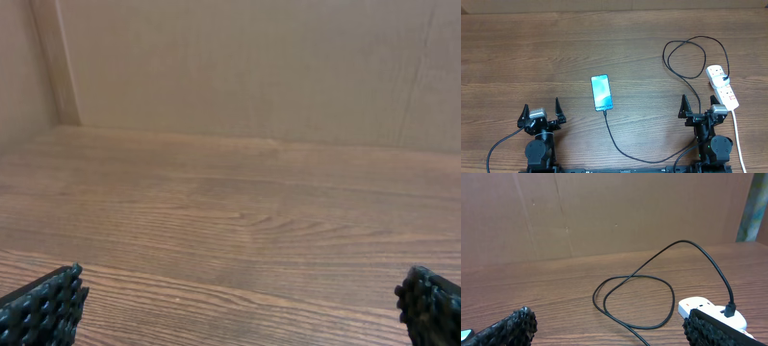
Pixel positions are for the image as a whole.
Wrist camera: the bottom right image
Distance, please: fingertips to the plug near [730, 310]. Roughly 222 mm.
